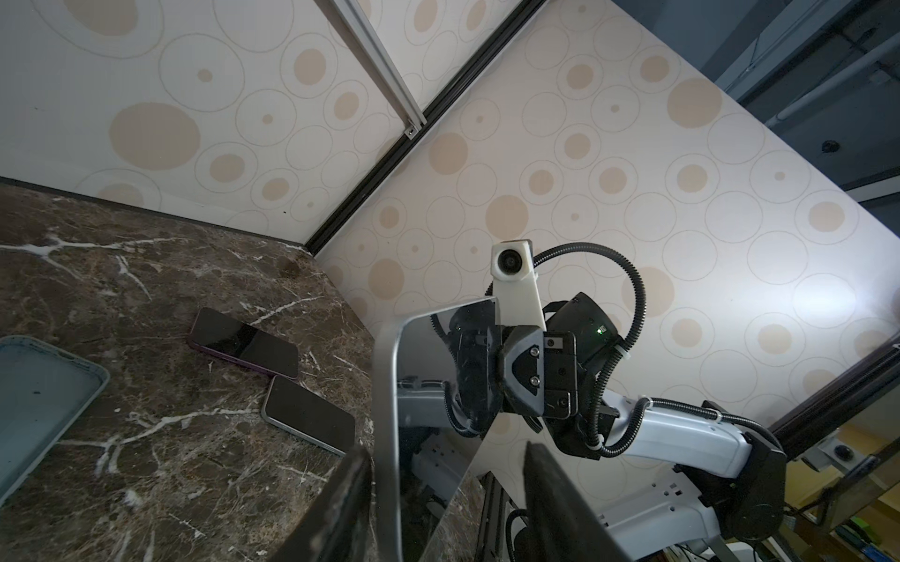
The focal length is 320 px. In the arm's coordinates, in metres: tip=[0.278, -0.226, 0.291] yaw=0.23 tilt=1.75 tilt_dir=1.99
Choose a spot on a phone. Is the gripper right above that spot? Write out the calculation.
Phone: pixel (304, 414)
Spot straight below the gripper: (419, 485)
Gap right in the picture ≈ 0.006 m (measured parallel to the ground, though from here the point appears left of the landing spot)
Gap up in the picture ≈ 0.314 m
Picture right, in the arm's axes = (cos(yaw), sin(yaw)) = (cos(0.23), sin(0.23)) = (0.974, 0.228)
Picture up, in the arm's axes = (-sin(yaw), cos(yaw)) = (-0.228, 0.974)
Move = gap right · picture right + gap up · picture up = 0.006 · (0.974, 0.228) + 0.314 · (-0.228, 0.974) = (-0.066, 0.307) m
New position = tip + move = (0.278, -0.226) + (-0.066, 0.307) = (0.212, 0.081) m
Distance to move = √((-0.066)² + 0.307²) = 0.314 m
Lined up (within 0.02 m)? 0.314 ≥ 0.02, so no
